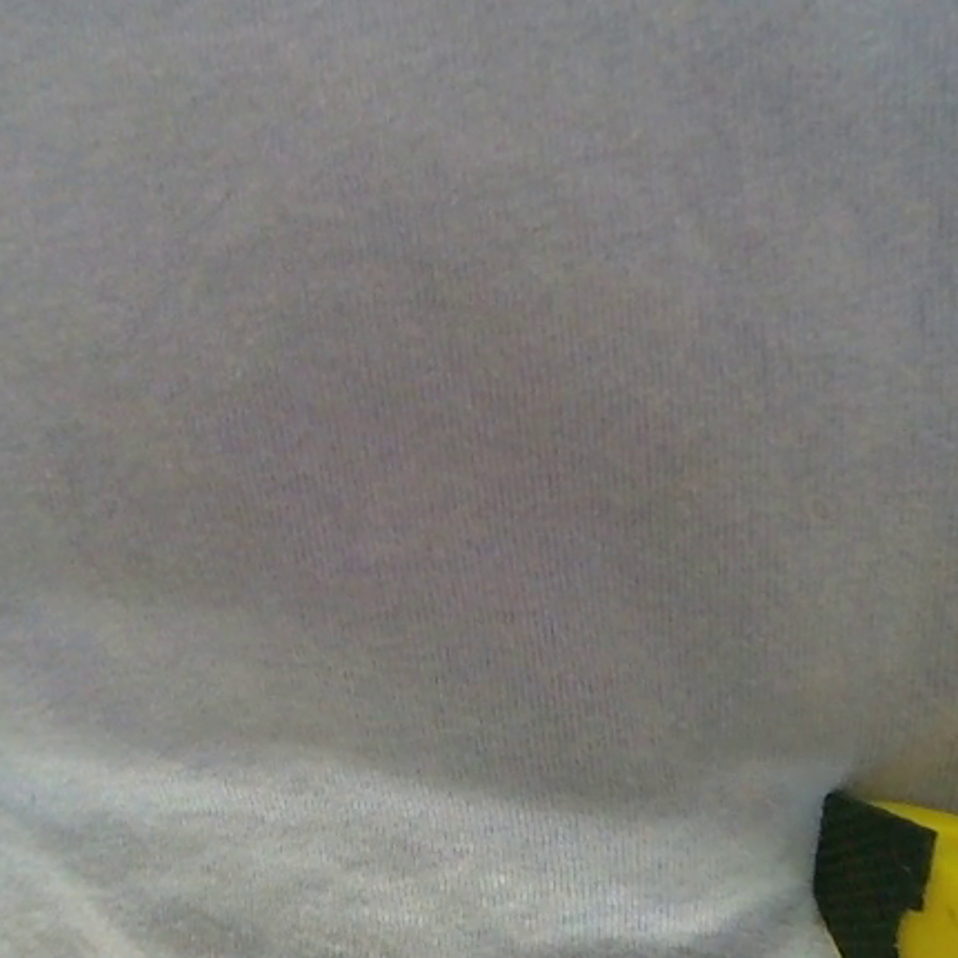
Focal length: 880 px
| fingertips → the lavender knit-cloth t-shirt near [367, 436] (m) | 0.04 |
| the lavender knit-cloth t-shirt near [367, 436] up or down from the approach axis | up |
